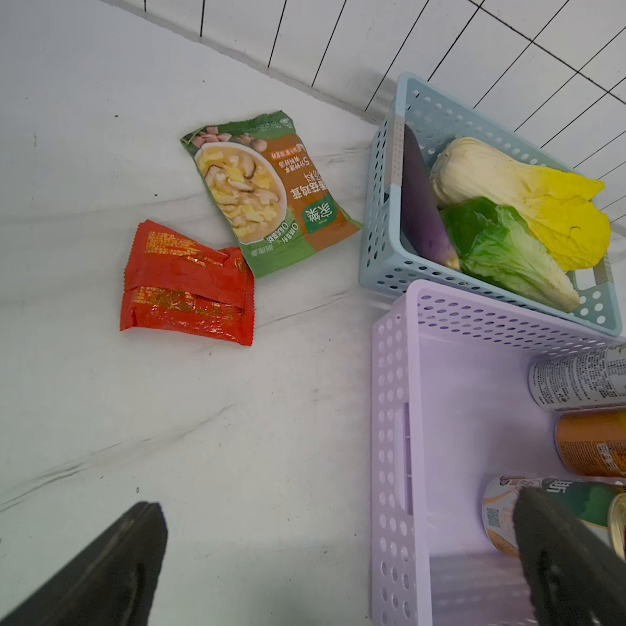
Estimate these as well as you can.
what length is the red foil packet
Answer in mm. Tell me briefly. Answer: 97 mm, roughly.
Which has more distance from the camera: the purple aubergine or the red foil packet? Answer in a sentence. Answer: I think the purple aubergine.
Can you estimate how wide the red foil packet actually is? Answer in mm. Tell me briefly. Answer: Probably around 67 mm.
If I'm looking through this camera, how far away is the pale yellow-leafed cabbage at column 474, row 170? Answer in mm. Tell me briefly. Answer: Somewhere near 372 mm.
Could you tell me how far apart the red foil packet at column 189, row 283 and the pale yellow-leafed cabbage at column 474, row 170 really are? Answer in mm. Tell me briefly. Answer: Around 309 mm.
